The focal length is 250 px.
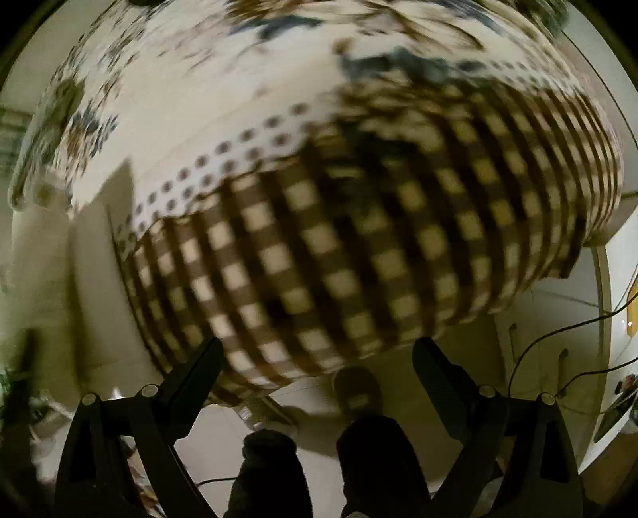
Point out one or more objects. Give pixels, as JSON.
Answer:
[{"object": "bedspread", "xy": [339, 247]}]

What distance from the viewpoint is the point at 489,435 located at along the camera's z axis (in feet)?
0.140
